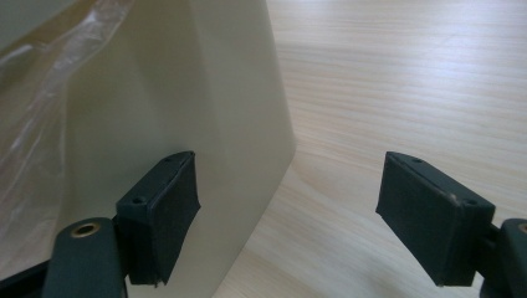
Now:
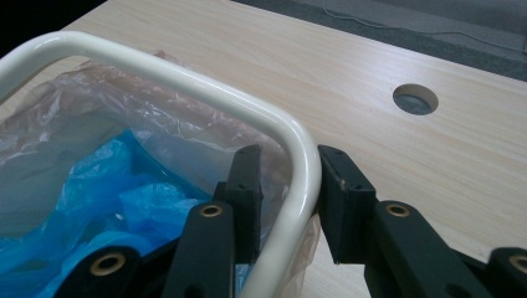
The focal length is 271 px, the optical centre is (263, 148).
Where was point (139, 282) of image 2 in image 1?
on the gripper
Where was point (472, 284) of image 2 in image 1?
on the gripper
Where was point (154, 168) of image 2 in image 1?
out of view
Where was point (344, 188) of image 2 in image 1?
on the gripper
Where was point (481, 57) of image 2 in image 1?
out of view
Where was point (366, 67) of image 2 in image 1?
out of view
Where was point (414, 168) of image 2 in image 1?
out of view
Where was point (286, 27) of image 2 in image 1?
out of view
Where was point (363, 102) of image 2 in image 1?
out of view
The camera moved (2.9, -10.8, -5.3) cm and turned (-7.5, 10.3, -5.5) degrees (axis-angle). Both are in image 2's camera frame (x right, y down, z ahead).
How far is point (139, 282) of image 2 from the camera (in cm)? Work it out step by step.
Same point in image 1: it moves with the camera, so can't triangulate
Depth ~ 5.3 cm
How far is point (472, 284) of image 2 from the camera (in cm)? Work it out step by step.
Same point in image 1: it moves with the camera, so can't triangulate
Depth ~ 4.7 cm
